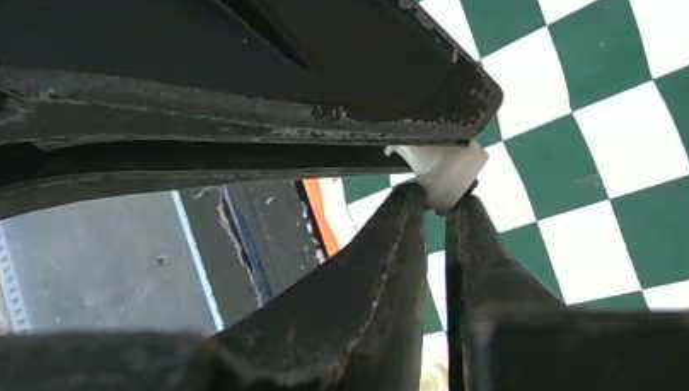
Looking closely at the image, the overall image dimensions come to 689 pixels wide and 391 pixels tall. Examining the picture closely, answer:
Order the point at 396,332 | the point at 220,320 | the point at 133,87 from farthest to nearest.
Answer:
the point at 220,320, the point at 133,87, the point at 396,332

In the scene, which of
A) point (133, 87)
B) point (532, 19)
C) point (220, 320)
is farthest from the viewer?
point (220, 320)

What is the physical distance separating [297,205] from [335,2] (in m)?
0.31

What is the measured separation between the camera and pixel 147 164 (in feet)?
0.43

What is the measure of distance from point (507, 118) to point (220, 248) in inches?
9.70

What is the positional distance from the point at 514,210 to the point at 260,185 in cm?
18.7

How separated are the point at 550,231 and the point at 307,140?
0.20 meters

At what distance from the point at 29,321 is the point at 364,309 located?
75.5 centimetres

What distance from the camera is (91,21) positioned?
0.370ft

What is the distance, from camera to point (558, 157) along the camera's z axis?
290 mm

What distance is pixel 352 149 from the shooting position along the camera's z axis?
0.14m

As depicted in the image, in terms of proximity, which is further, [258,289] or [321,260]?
[258,289]

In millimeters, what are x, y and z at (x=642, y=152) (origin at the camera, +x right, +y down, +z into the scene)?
(111, -15, 261)

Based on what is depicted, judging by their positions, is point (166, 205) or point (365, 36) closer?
point (365, 36)

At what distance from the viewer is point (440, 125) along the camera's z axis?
127 mm

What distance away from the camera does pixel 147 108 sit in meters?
0.11

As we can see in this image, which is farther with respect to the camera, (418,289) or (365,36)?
(365,36)

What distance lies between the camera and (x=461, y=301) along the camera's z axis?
3.52 inches

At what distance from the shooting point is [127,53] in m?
0.11

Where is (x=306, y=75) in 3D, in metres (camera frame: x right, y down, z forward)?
(-0.006, -0.020, 0.121)

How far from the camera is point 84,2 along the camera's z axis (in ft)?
0.37

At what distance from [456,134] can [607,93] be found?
6.31 inches

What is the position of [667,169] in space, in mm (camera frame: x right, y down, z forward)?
(119, -9, 255)
